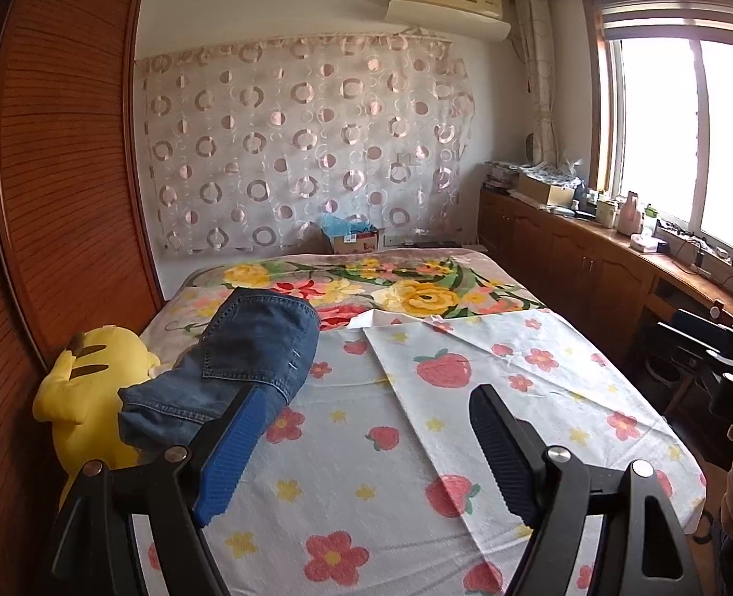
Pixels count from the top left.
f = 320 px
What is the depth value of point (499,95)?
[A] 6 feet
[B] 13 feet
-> [A] 6 feet
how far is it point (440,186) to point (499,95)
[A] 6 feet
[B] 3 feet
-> [B] 3 feet
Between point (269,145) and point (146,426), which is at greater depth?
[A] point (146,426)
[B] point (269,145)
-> [B] point (269,145)
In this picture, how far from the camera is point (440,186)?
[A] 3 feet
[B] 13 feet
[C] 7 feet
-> [C] 7 feet
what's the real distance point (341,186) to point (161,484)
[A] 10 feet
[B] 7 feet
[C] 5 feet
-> [B] 7 feet
